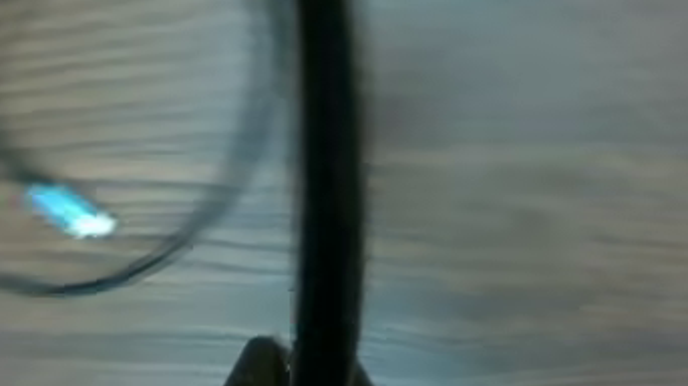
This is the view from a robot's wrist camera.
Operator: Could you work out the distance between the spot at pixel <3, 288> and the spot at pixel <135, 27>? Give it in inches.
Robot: Straight line: 4.8 in.
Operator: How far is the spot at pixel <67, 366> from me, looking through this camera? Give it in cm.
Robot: Close to 27.1 cm.
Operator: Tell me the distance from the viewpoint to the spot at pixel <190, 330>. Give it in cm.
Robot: Somewhere near 26.4 cm.
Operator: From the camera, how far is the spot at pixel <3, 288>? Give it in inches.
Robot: Around 10.4 in.
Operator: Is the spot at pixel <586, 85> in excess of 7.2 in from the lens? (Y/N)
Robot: Y
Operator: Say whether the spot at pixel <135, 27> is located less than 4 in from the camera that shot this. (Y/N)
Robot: N
